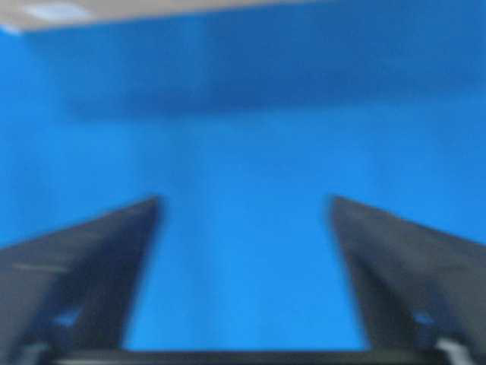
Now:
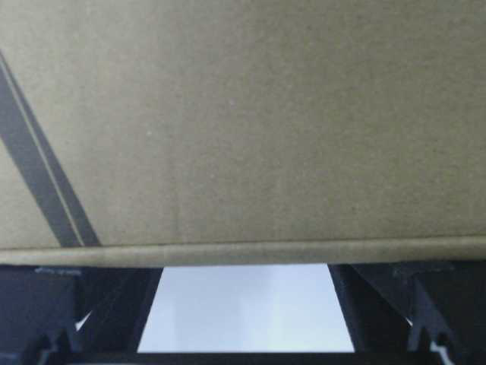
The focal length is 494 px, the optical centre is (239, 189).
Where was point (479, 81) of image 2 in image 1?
out of view
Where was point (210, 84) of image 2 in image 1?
out of view
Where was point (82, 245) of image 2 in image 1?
out of view
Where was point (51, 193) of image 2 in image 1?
out of view
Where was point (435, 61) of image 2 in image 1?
out of view
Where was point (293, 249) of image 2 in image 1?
out of view
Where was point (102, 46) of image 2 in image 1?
out of view
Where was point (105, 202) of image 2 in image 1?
out of view
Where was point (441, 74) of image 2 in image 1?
out of view
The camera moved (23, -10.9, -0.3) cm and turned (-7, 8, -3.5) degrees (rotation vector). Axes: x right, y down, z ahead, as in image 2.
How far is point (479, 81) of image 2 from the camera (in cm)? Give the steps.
Match in image 1: out of view, so can't triangulate
Depth by eye ≈ 8.0 cm
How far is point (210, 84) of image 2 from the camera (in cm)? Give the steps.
Match in image 1: out of view, so can't triangulate
Depth by eye ≈ 8.0 cm
